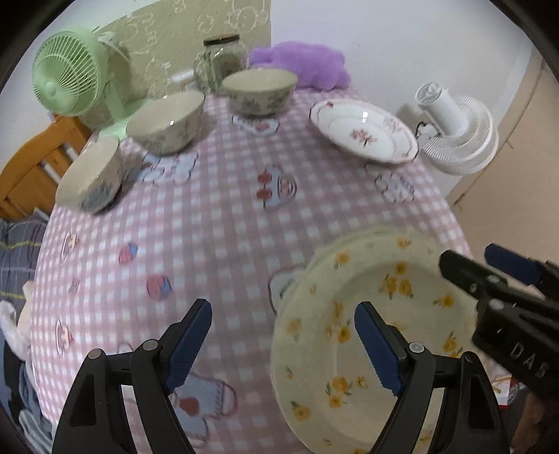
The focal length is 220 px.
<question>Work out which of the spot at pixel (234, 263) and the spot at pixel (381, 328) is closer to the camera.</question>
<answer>the spot at pixel (381, 328)</answer>
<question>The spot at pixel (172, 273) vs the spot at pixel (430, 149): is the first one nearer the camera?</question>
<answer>yes</answer>
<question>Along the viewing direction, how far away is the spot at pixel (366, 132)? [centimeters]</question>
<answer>30.3 cm</answer>
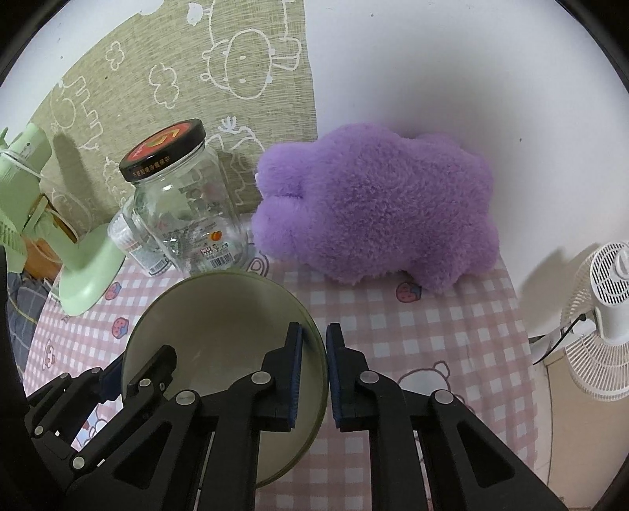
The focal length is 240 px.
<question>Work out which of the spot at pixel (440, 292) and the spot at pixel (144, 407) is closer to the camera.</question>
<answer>the spot at pixel (144, 407)</answer>
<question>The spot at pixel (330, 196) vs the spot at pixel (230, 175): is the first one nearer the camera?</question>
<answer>yes</answer>
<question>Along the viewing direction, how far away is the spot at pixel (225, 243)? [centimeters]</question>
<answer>19.4 cm</answer>
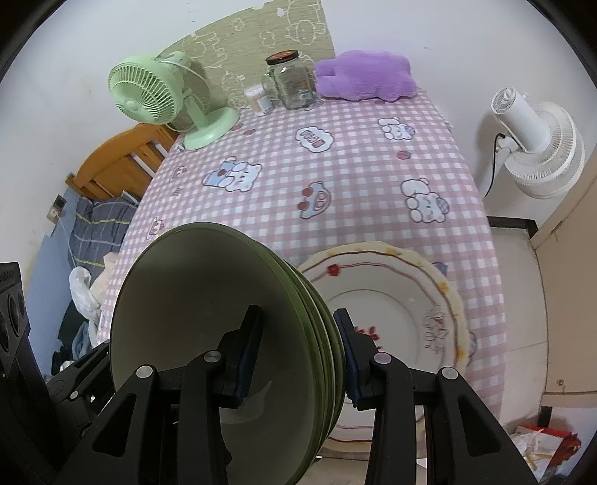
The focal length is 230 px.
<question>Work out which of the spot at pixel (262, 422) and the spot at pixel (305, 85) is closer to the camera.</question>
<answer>the spot at pixel (262, 422)</answer>
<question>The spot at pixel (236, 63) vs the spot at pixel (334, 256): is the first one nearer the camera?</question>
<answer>no</answer>
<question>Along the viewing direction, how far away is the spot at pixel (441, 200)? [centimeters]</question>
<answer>26.9 cm</answer>
